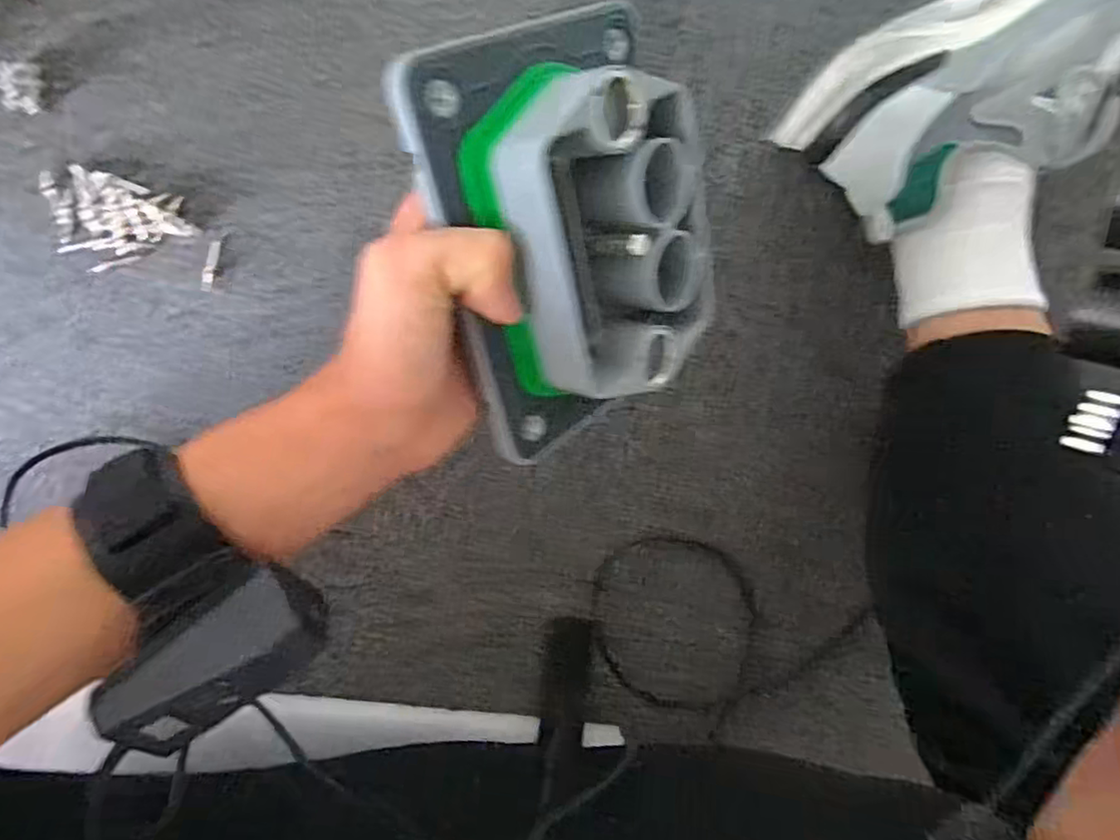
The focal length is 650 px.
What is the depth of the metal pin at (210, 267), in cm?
40.5
